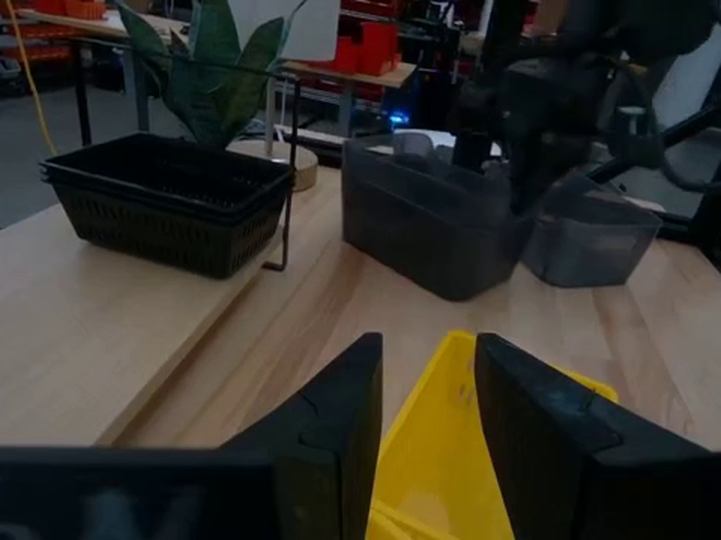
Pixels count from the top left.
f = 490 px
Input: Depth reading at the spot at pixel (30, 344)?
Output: 31.5 cm
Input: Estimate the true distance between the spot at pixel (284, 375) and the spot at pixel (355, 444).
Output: 30.6 cm
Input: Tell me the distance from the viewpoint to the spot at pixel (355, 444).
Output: 6.9 cm
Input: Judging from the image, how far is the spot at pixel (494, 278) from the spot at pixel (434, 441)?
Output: 23.4 cm
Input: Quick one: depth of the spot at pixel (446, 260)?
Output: 46.7 cm
